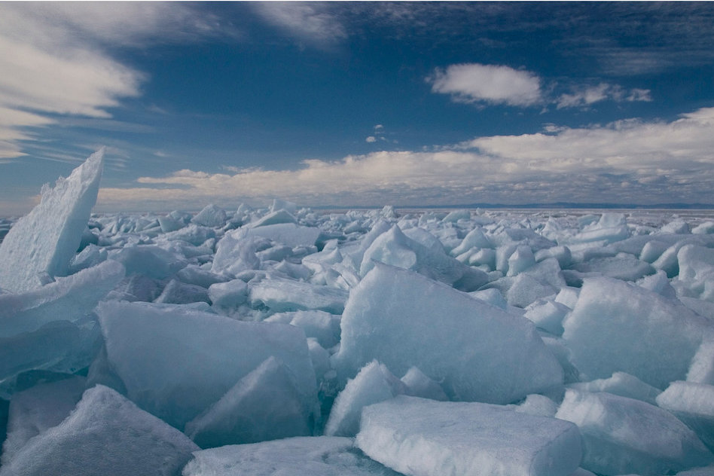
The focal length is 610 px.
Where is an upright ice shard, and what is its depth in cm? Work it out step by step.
Position in the image: (49, 231)
Opposite edges: (5, 287), (102, 150)
Span in pixels = √((102 − 5)² + (287 − 150)²) = 168 px
Physical span ≈ 116.0 cm
Depth = focal length × physical span / span in pixels = 610 × 116.0 / 168 = 421.2 cm
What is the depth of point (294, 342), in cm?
306.0
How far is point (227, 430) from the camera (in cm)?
271.4
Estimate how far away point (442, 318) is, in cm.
309.3
